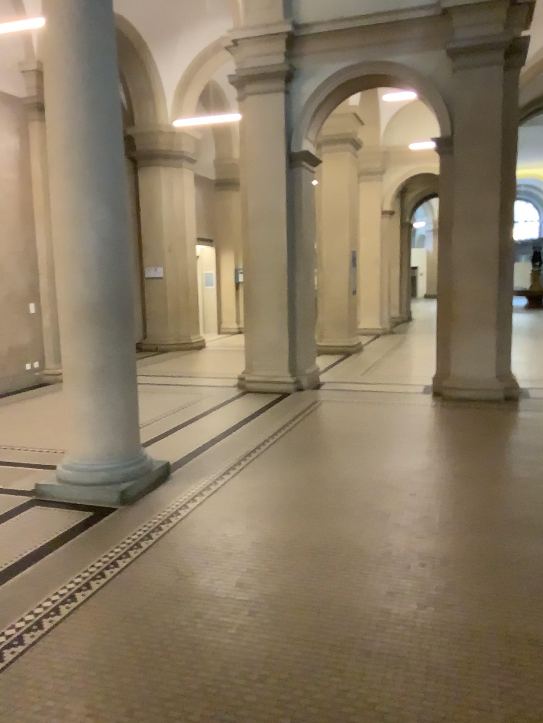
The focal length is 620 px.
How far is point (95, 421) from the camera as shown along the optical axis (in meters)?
4.50

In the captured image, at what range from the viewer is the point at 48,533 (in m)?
3.82

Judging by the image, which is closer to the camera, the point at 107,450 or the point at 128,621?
the point at 128,621

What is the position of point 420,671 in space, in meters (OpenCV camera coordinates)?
(0.58, 1.22, 2.46)

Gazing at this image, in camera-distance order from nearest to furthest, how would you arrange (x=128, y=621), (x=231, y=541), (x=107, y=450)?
(x=128, y=621) < (x=231, y=541) < (x=107, y=450)

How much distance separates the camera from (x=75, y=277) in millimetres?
4362

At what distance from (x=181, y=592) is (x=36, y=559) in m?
0.94

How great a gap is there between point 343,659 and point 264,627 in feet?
1.32

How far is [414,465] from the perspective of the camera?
491cm

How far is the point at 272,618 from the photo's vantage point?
284 cm

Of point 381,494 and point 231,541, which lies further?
point 381,494

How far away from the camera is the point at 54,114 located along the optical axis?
4283mm

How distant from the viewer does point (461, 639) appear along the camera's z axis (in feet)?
8.71

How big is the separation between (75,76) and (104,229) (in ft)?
3.42

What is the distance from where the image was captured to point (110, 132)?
4.26 meters

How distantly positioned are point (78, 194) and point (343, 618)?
3.20 m

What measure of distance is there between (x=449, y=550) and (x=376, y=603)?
732 mm

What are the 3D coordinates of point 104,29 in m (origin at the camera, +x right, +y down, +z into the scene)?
(-1.13, -2.24, 4.14)

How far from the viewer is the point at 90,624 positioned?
9.24ft

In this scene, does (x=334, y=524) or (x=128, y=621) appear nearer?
(x=128, y=621)

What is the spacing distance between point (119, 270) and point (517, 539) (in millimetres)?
3103

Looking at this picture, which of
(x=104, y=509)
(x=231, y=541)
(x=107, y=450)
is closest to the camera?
(x=231, y=541)

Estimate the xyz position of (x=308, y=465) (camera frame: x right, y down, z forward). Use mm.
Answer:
(295, 835, 4991)
